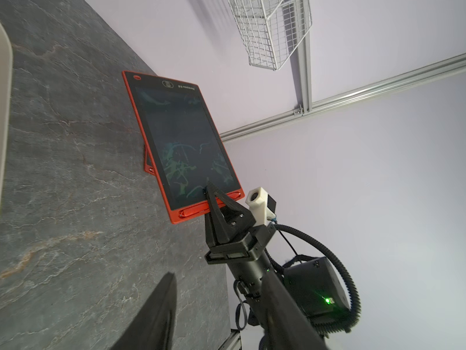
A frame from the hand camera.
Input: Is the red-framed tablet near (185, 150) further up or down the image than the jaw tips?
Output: Up.
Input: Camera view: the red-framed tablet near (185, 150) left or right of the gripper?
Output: Left.
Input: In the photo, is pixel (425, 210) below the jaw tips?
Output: No.
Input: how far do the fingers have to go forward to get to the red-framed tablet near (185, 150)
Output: ~21.0 centimeters.
